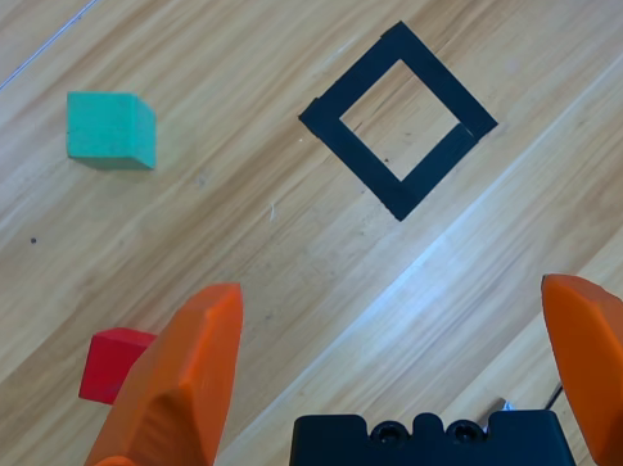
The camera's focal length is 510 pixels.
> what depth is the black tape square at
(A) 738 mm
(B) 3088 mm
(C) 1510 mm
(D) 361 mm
D
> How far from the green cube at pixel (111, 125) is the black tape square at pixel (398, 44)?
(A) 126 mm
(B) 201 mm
B
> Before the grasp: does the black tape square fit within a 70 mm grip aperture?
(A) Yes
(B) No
B
